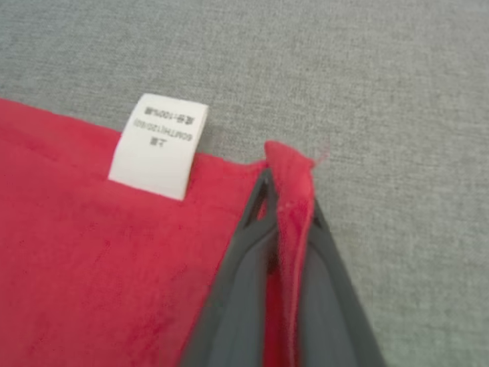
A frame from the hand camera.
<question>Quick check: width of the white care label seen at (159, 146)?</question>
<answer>2.4 centimetres</answer>
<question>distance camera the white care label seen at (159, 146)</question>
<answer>9.9 centimetres</answer>
